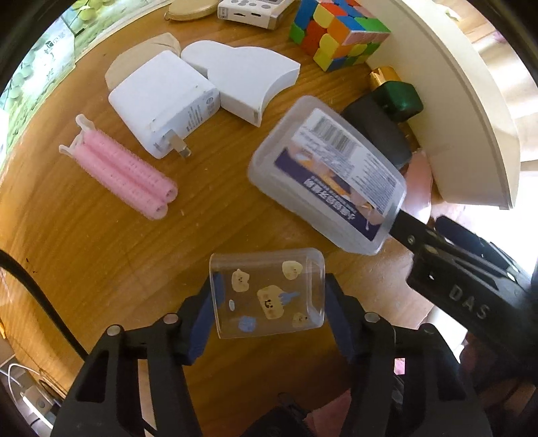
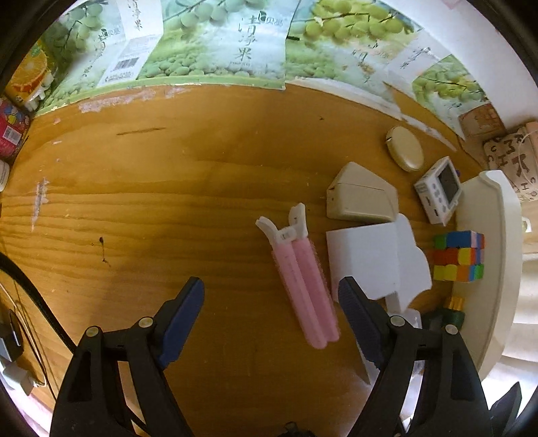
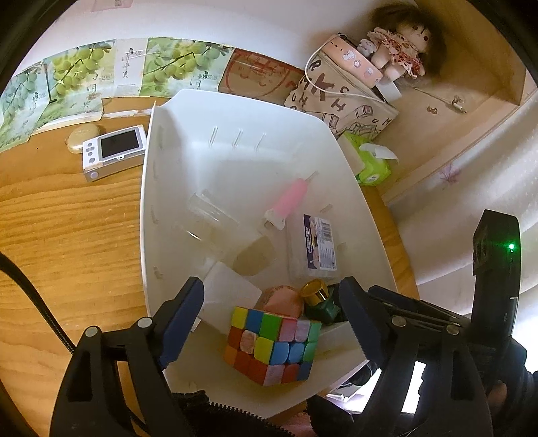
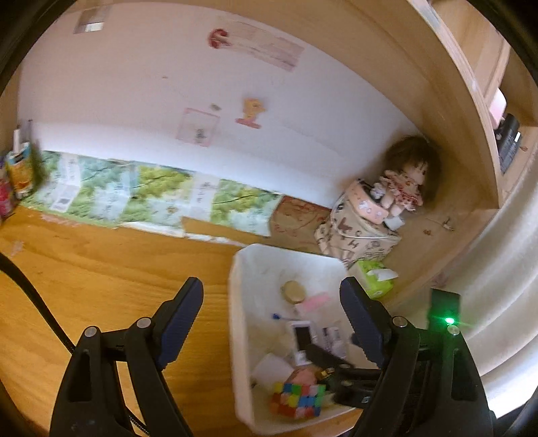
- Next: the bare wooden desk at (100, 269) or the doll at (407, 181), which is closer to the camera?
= bare wooden desk
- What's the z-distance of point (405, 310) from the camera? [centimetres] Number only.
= 47.4
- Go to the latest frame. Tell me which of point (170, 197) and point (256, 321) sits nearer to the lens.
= point (256, 321)
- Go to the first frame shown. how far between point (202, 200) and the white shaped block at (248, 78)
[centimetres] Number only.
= 8.1
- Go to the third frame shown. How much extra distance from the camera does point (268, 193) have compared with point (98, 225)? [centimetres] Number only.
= 11.9
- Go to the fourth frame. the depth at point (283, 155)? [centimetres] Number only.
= 42.9
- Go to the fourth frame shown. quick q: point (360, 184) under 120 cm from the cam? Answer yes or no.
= Yes
